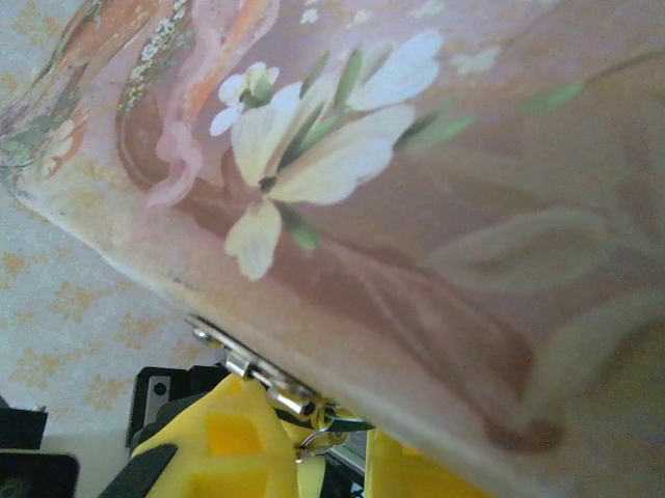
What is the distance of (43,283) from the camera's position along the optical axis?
0.53 metres

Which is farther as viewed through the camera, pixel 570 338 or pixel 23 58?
pixel 23 58

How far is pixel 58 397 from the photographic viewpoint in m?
0.55

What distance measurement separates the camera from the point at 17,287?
516 millimetres

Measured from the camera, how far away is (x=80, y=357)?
566mm

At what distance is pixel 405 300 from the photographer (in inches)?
2.67

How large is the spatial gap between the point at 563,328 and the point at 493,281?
0.46 inches

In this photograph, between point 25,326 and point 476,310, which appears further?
point 25,326

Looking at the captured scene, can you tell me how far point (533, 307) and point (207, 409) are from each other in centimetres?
5.9

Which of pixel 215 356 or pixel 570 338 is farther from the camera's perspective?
pixel 215 356

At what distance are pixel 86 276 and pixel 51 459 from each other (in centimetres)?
49.2

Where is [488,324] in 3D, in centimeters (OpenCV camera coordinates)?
(2.3, 1.2, 6.2)

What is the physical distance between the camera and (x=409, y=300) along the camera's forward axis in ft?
0.22

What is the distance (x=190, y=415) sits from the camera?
73 mm

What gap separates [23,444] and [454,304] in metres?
0.16

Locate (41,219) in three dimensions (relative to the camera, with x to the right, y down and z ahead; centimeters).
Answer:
(-38.8, -3.4, 52.8)

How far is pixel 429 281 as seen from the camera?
2.67 inches

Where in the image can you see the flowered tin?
[417, 175]
